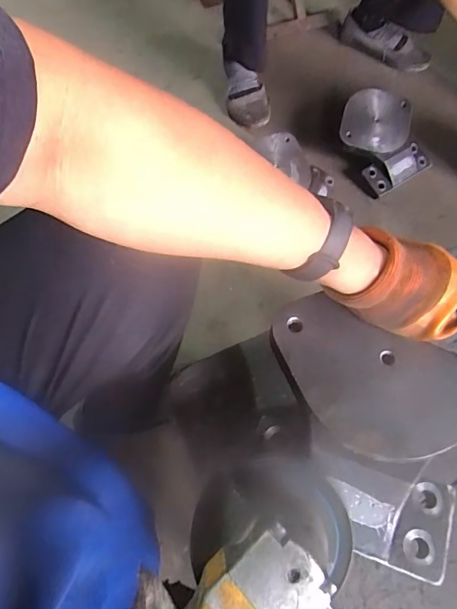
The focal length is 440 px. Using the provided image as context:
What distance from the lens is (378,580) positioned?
33.2cm

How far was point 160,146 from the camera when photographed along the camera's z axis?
0.209 metres

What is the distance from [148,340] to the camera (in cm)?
34.6

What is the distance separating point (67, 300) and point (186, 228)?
0.097 m

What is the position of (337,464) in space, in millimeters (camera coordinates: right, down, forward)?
(73, 107, 293)

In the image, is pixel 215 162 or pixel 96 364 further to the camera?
pixel 96 364

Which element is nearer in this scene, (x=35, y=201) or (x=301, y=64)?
(x=35, y=201)

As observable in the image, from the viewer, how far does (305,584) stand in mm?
207

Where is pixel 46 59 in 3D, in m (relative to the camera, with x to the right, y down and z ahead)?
(-0.078, -0.104, 0.185)

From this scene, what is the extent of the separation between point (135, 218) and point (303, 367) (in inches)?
6.45

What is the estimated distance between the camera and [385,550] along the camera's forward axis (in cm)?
29.0

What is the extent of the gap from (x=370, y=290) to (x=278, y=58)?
102.1 cm

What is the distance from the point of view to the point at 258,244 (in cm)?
25.6

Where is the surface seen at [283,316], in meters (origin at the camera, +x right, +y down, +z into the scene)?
(0.042, 0.009, 0.332)

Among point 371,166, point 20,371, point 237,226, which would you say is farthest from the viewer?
point 371,166

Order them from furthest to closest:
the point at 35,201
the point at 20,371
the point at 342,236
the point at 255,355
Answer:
the point at 255,355
the point at 20,371
the point at 342,236
the point at 35,201

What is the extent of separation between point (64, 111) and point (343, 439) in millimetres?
255

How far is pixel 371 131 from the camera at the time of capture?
82.5 cm

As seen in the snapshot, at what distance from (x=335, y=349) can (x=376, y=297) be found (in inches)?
2.12

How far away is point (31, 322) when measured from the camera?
280mm

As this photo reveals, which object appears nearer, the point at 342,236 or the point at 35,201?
the point at 35,201

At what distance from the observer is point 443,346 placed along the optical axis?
1.027 ft

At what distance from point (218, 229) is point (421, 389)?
0.185 meters
